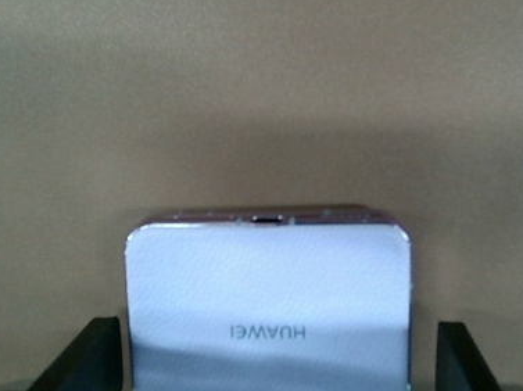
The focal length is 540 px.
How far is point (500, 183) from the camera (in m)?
0.15
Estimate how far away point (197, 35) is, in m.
0.15
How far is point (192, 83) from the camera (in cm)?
14.8
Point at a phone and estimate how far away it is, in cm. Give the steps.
Location: (268, 314)
Endpoints: (131, 337), (408, 337)
Size in pixels = 408 - 131 = 277 px
Actual size ≈ 7.3 cm
Distance from the camera = focal length × actual size / size in pixels = 540 × 7.3 / 277 = 14.2 cm
